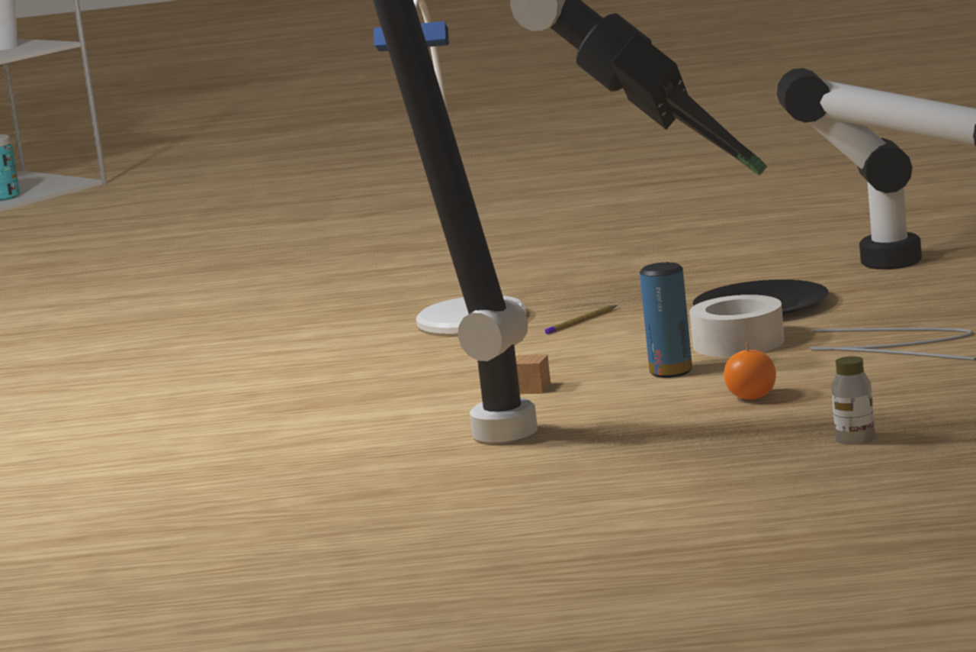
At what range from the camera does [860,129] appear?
3.40 meters

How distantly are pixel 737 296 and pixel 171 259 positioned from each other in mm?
1162

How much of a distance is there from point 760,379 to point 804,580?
0.57 meters

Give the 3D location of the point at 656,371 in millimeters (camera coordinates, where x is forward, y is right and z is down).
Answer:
(3048, 206, 55)

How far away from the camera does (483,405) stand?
2.88 meters

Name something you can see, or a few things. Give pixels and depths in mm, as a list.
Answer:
- pen [579,319]: 3341 mm
- gear [753,163]: 2629 mm

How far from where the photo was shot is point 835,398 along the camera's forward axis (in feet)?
8.91

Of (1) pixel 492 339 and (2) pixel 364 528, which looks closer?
(2) pixel 364 528

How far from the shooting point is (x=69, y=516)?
9.145 feet

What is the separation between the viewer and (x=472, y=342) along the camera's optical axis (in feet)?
9.34

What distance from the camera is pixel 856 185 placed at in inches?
156.12

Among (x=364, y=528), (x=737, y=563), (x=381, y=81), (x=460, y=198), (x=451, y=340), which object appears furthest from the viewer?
(x=381, y=81)

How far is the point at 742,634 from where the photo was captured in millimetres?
2237

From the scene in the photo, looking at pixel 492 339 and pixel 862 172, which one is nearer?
pixel 492 339

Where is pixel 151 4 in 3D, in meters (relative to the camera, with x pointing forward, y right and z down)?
(7.449, -1.003, -0.955)

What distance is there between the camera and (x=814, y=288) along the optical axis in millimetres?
3332

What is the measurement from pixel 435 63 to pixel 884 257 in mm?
677

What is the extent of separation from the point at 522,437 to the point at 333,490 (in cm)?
23.7
